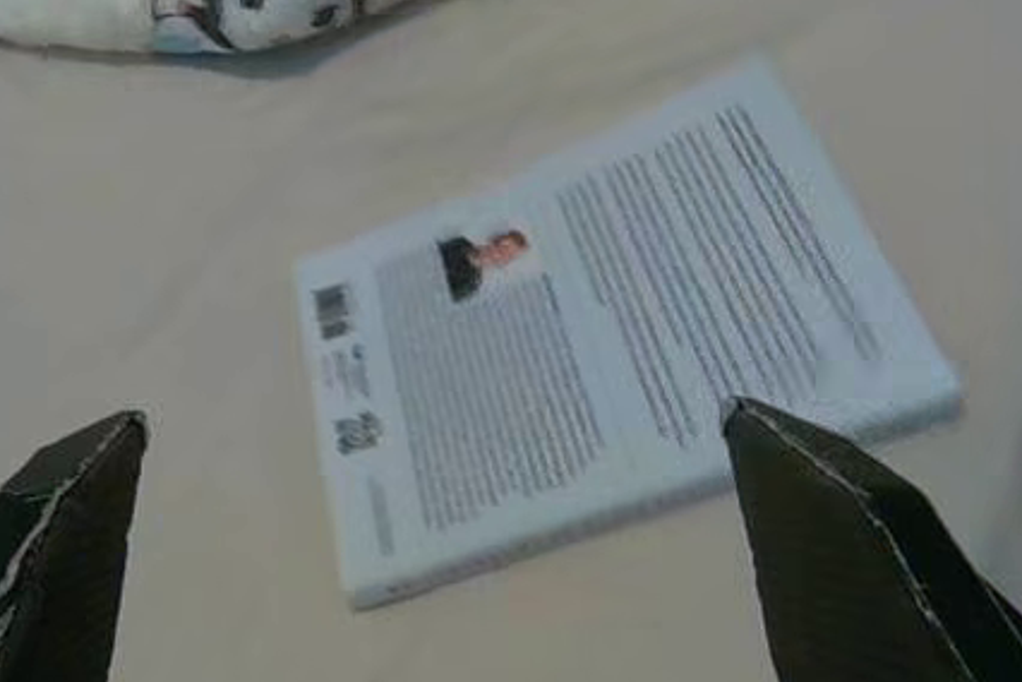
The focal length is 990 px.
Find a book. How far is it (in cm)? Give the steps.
Position in the image: (608, 332)
Endpoints: (316, 415), (870, 233)
Apparent span = sqrt((870 - 316)**2 + (415 - 233)**2) = 583 px
True span ~ 20.1 cm
Depth = focal length * true span / apparent span = 990 * 20.1 / 583 = 34.1 cm
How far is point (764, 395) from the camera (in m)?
0.31
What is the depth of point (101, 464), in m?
0.10
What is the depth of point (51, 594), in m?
0.08
